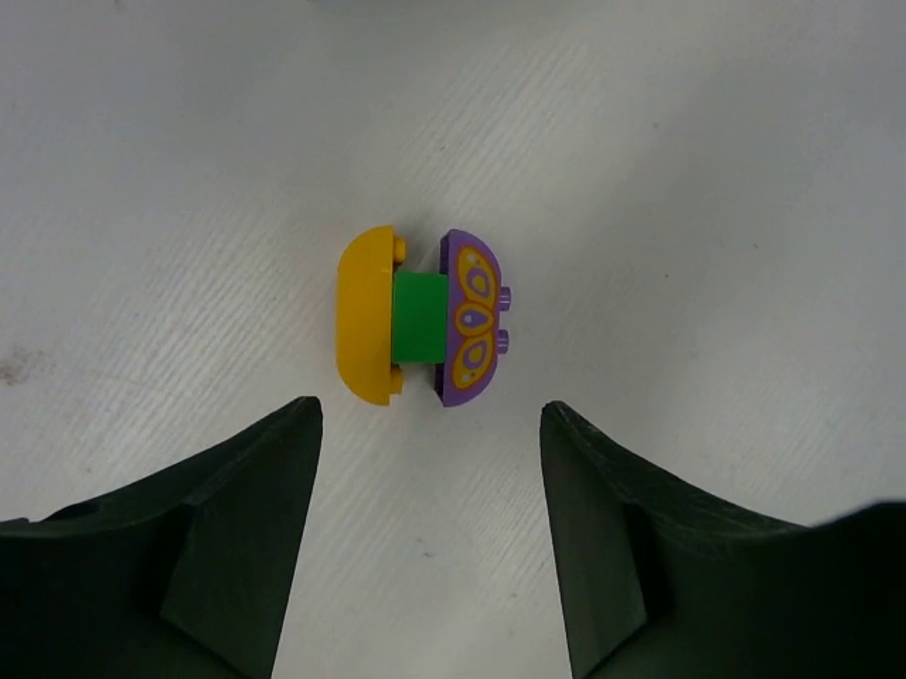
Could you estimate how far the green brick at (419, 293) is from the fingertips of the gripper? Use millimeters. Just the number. 56
